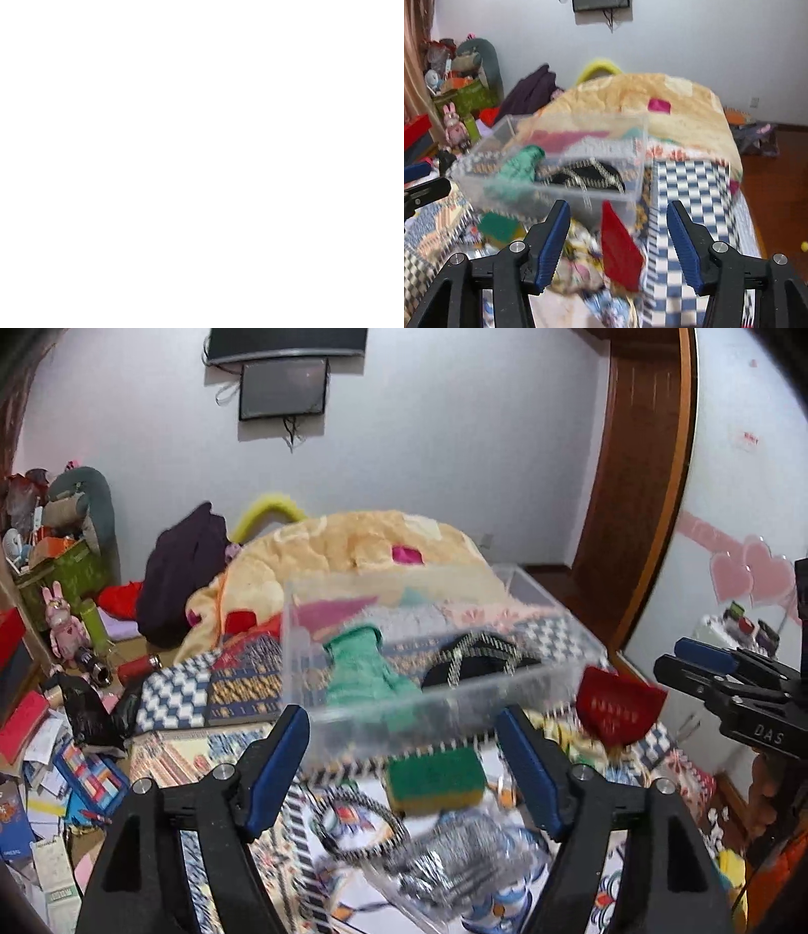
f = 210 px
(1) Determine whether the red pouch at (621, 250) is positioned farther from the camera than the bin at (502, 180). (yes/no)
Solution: no
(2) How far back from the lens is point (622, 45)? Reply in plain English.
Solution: The range from the camera to point (622, 45) is 138.2 cm.
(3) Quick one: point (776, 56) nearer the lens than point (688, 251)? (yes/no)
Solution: no
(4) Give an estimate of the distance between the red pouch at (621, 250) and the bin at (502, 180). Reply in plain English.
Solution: The actual distance between the red pouch at (621, 250) and the bin at (502, 180) is close to 15.5 cm.
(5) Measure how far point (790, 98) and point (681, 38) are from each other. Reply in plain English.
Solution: The distance of point (790, 98) from point (681, 38) is about 116.0 cm.
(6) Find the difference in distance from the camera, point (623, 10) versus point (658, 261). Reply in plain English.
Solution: Taking point (658, 261) as the reference, point (623, 10) is farther away by 100.6 cm.
